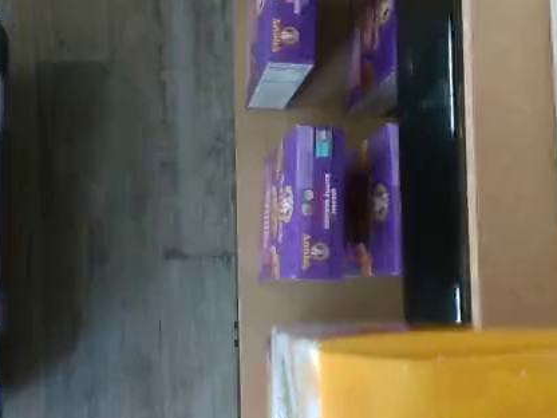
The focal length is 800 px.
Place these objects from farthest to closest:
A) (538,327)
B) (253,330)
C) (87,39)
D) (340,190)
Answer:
(87,39) → (253,330) → (340,190) → (538,327)

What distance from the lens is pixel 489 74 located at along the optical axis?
275 millimetres

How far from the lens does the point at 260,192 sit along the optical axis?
3.080 ft

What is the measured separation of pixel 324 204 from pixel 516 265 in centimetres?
46.4

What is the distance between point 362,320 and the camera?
94.3cm

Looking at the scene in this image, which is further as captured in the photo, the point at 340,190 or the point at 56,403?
the point at 56,403

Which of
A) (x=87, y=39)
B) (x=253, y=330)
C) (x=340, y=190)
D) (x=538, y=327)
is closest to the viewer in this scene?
(x=538, y=327)

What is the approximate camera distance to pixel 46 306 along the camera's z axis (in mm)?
948

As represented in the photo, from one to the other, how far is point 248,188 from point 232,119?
0.380 ft

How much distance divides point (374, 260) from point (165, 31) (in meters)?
0.42

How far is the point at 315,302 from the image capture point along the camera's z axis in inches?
36.87

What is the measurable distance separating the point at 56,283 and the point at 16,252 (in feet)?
0.20

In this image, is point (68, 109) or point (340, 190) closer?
point (340, 190)

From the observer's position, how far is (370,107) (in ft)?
3.04

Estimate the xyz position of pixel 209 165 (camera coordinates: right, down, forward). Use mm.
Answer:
(-86, -54, 1001)

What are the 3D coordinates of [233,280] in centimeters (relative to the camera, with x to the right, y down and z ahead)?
(-5.5, 8.8, 99.1)

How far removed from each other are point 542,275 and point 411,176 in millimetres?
71

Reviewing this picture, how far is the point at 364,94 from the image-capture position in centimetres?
87.1

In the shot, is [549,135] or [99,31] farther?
[99,31]

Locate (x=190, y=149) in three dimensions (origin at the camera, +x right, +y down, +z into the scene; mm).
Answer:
(-109, -74, 999)

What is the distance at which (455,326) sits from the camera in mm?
287

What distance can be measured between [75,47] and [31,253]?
0.26m

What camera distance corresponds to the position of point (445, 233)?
0.29 meters
